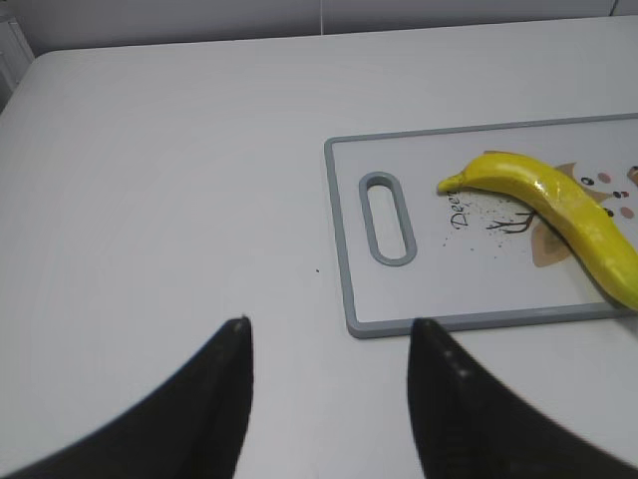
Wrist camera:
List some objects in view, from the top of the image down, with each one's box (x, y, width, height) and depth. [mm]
1. white cutting board: [325, 116, 313, 221], 411 mm
2. yellow banana: [438, 152, 200, 158], 391 mm

